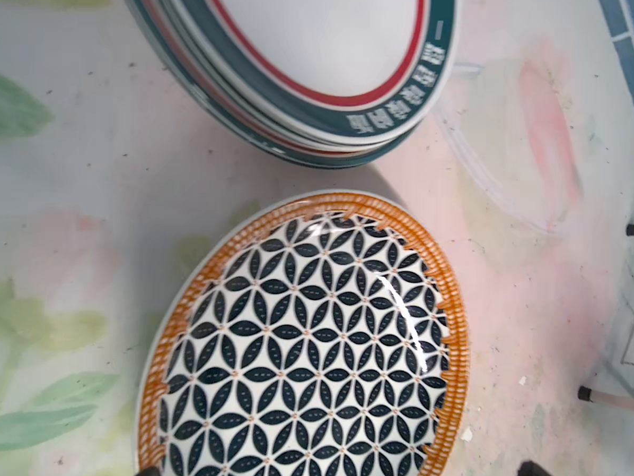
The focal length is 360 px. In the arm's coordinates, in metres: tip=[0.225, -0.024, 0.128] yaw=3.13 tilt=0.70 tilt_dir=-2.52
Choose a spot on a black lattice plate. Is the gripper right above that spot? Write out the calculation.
Black lattice plate: pixel (304, 367)
Going straight down, the gripper lands at: (222, 359)
Gap right in the image ~ 0.048 m
Gap up in the image ~ -0.014 m
Image right, in the arm's axes = (cos(yaw), sin(yaw)) = (cos(3.13), sin(3.13)) = (-1.000, 0.012)
Image up, in the arm's axes = (-sin(yaw), cos(yaw)) = (-0.012, -1.000)
Move = gap right * image right + gap up * image up = 0.048 * (-1.000, 0.012) + (-0.014) * (-0.012, -1.000) = (-0.048, 0.015) m
Target = tip + move = (0.225, -0.024) + (-0.048, 0.015) = (0.177, -0.009) m
Distance to move = sqrt((-0.048)**2 + 0.015**2) = 0.050 m
Lined up (within 0.02 m)? 0.050 >= 0.02, so no
